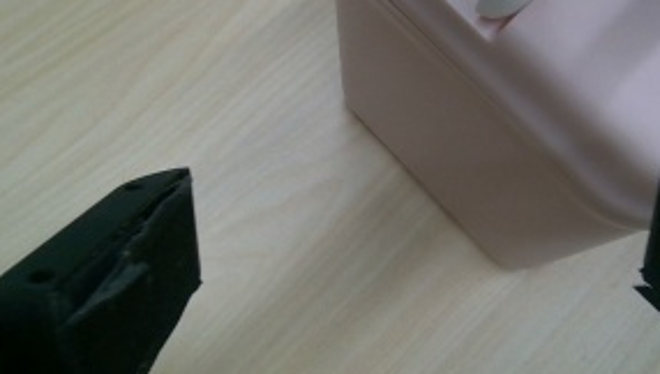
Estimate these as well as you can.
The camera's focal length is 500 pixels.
Operator: i need the depth for the spot at pixel (x=3, y=176)
a: 59.7 cm b: 28.5 cm c: 262.2 cm d: 125.1 cm
Robot: b: 28.5 cm
Operator: From where this photo was taken, how far away is the spot at pixel (x=375, y=358)?
a: 39.1 cm b: 24.7 cm
Robot: b: 24.7 cm
Operator: Please report the distance between the lens and the spot at pixel (x=5, y=176).
a: 28.5 cm b: 18.9 cm
Robot: a: 28.5 cm
Operator: How far is the spot at pixel (x=91, y=141) from where the picture was taken?
a: 28.8 cm b: 14.4 cm
Robot: a: 28.8 cm
Operator: please estimate depth for the spot at pixel (x=197, y=77)
a: 15.8 cm b: 8.4 cm c: 29.7 cm
Robot: c: 29.7 cm
Operator: What distance separates the spot at pixel (x=238, y=183) from the camera?
a: 27.7 cm b: 40.2 cm
Robot: a: 27.7 cm
Operator: The spot at pixel (x=333, y=146) is how far from the camera?
a: 28.0 cm b: 46.0 cm
Robot: a: 28.0 cm
